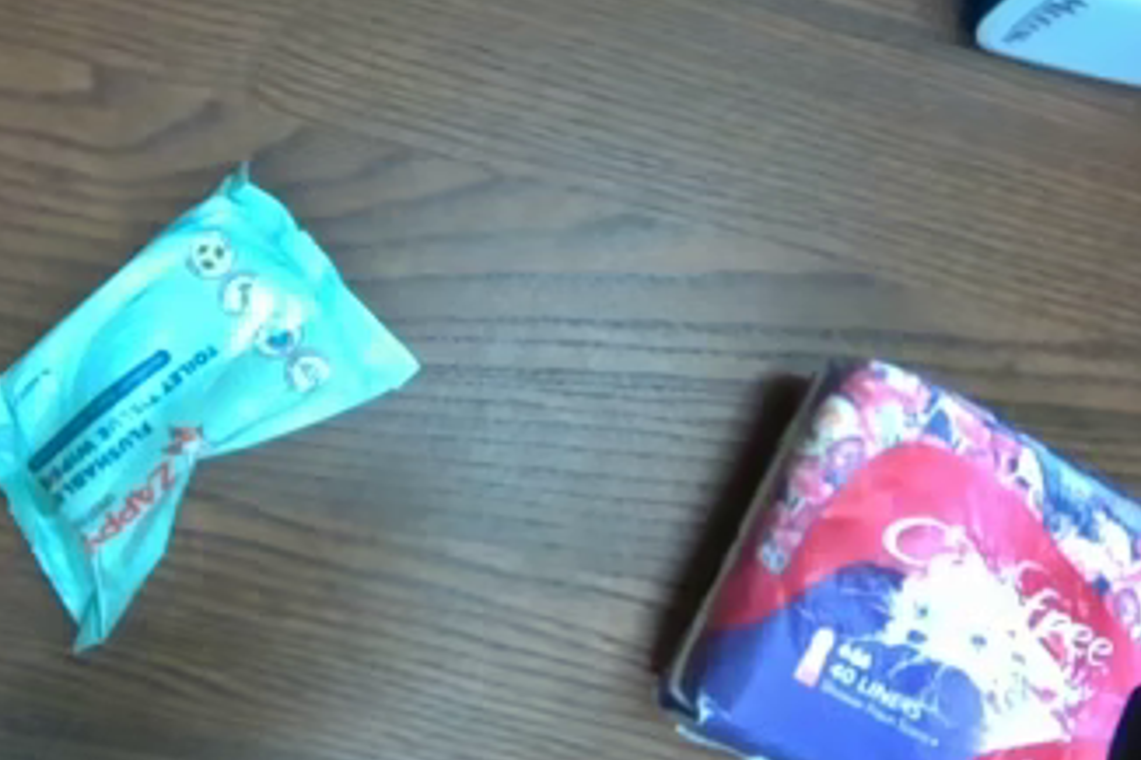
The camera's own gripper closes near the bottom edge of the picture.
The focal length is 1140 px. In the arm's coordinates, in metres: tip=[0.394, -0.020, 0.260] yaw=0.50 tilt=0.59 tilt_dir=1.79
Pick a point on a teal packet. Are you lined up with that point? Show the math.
Teal packet: pixel (222, 344)
Going straight down, the gripper lands at: (326, 538)
Offset right in the image: about -0.033 m
Offset up in the image: about 0.057 m
Image right, in the arm's axes = (cos(yaw), sin(yaw)) = (cos(0.50), sin(0.50)) = (0.878, 0.479)
Image up, in the arm's axes = (-sin(yaw), cos(yaw)) = (-0.479, 0.878)
Move = offset right * image right + offset up * image up = -0.033 * (0.878, 0.479) + 0.057 * (-0.479, 0.878) = (-0.056, 0.034) m
Target = tip + move = (0.394, -0.020) + (-0.056, 0.034) = (0.338, 0.014) m
Length of the move = sqrt((-0.056)^2 + 0.034^2) = 0.066 m
Lined up (within 0.02 m)? 0.066 >= 0.02, so no
